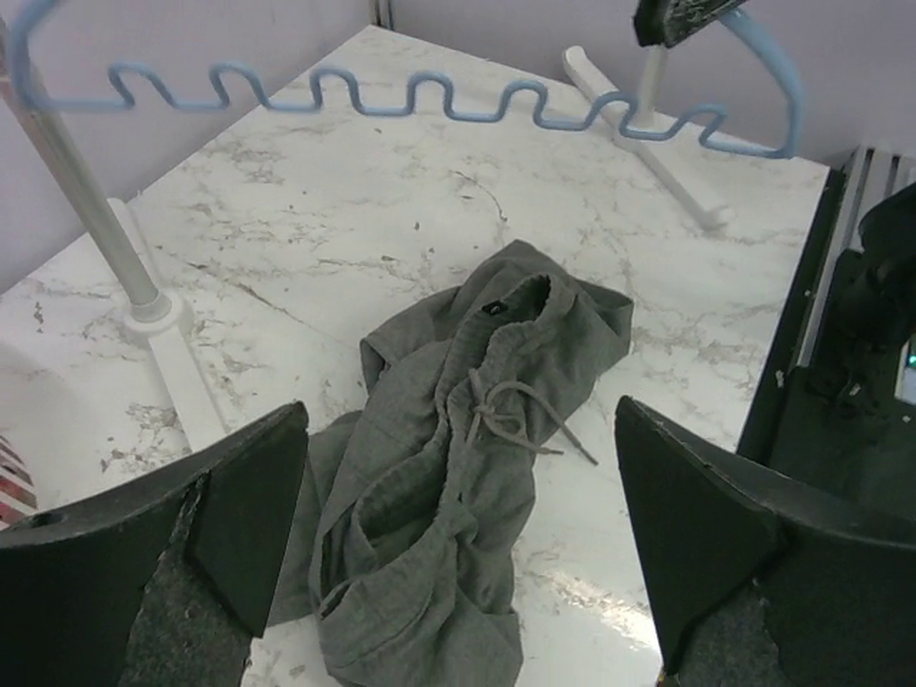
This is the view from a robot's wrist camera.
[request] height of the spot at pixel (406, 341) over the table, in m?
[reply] 0.061m.
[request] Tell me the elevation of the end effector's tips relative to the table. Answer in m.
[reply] 0.310m.
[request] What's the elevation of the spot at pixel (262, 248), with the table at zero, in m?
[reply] 0.000m.
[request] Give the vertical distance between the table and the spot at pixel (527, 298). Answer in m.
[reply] 0.082m.
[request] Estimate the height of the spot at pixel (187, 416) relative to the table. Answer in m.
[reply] 0.019m.
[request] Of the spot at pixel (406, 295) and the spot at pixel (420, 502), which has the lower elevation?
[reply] The spot at pixel (406, 295).
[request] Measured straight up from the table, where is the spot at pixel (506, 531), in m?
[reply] 0.028m.
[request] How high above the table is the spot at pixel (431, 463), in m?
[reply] 0.073m.
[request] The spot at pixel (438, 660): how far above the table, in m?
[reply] 0.053m.
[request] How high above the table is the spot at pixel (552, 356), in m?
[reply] 0.030m.
